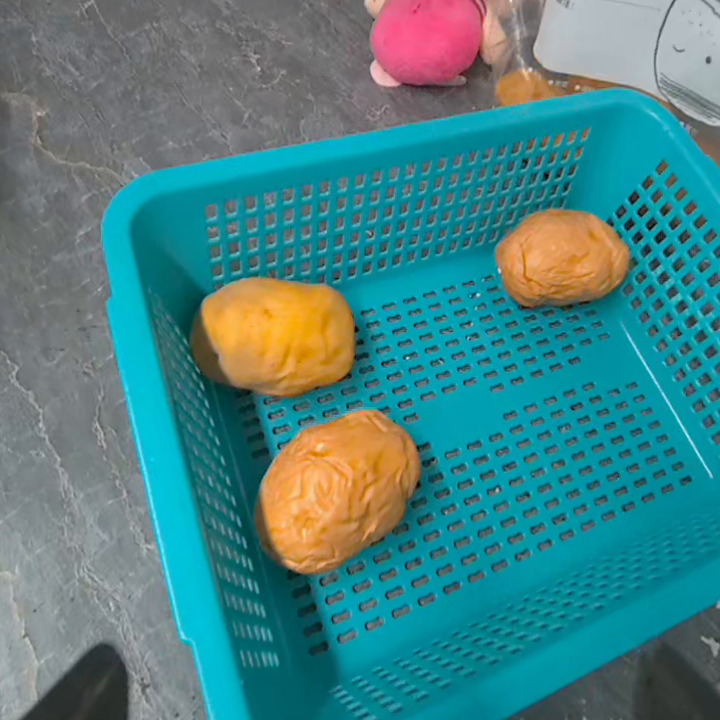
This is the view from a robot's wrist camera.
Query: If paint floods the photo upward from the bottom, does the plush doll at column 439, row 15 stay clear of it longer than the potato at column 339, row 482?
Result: Yes
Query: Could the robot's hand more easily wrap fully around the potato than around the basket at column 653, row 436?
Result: Yes
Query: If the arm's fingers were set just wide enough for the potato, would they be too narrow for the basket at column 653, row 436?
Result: Yes
